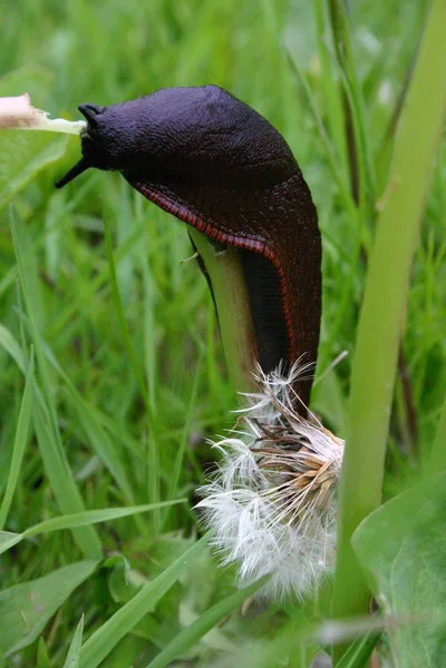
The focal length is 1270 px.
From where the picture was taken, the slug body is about 21.9 centimetres away.
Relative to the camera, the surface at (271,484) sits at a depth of 22.9 centimetres.
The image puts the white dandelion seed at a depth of 22.6 centimetres.
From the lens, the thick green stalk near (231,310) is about 23.0 centimetres away.
